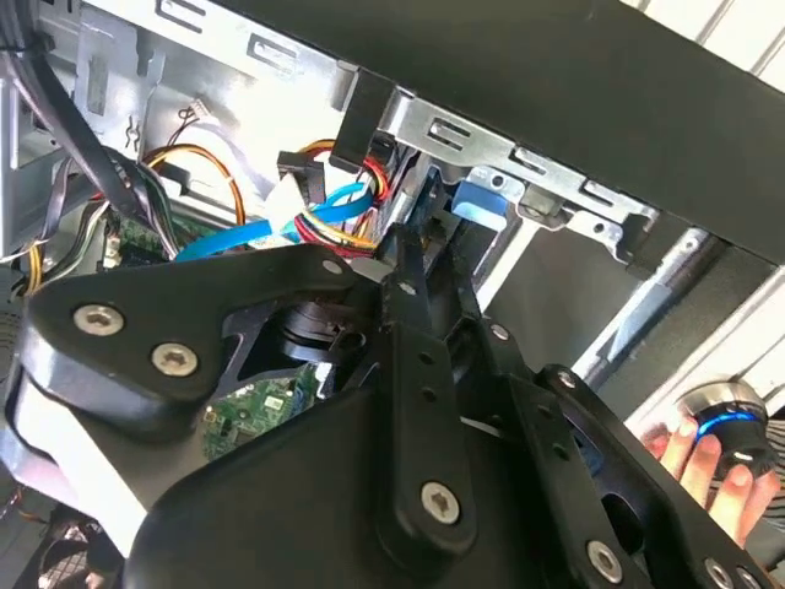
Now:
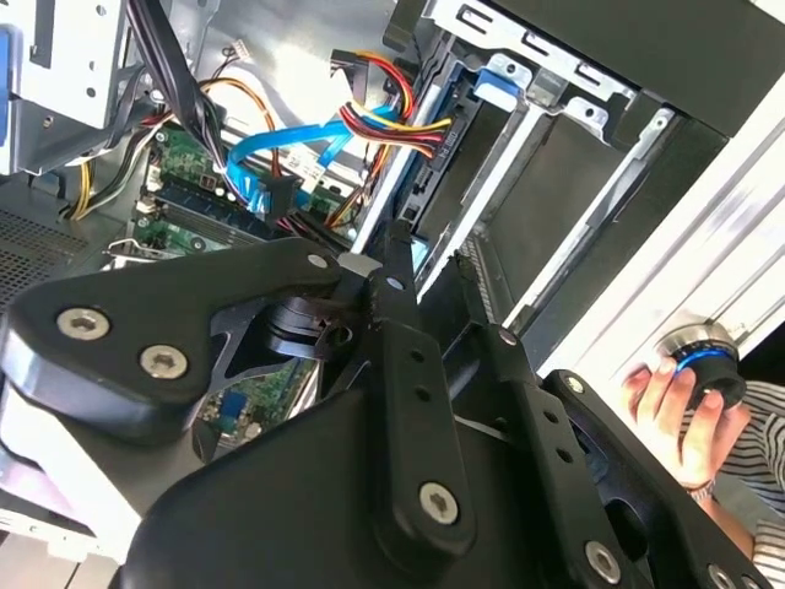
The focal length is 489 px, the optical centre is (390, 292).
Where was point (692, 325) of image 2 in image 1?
[715, 383]
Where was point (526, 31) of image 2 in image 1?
[515, 146]
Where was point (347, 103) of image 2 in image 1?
[301, 214]
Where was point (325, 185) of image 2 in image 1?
hidden
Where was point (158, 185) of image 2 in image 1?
[116, 261]
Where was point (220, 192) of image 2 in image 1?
hidden
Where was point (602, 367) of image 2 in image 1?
hidden
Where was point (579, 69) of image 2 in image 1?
[584, 187]
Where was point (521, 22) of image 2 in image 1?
[507, 137]
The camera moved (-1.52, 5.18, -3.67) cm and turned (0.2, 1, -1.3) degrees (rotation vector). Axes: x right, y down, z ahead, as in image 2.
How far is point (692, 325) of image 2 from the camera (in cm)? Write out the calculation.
Same point in image 1: (715, 383)
Lens distortion: small
With the camera's turn undone = (715, 383) rotated by (-0.2, -1, 1.3) degrees = (701, 391)
Shift in y = 391 − 325 = 66 px
Pixels from centre = 391 − 292 = 99 px
Depth = (focal length × move down − pixels from centre × move ahead) ÷ shift = (489 × 5.18 − 99 × (-3.67)) ÷ 66 = (2533.02 − (-363.33)) ÷ 66 = 2896.35 ÷ 66 = 43.9 cm
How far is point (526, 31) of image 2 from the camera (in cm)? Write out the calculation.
Same point in image 1: (515, 146)
Lens distortion: small
With the camera's turn undone = (515, 146) rotated by (-0.2, -1, 1.3) degrees = (509, 151)
Shift in y = 151 − 31 = 120 px
Pixels from centre = 151 − 292 = -141 px
Depth = (focal length × move down − pixels from centre × move ahead) ÷ shift = (489 × 5.18 − (-141) × (-3.67)) ÷ 120 = (2533.02 − 517.47) ÷ 120 = 2015.55 ÷ 120 = 16.8 cm
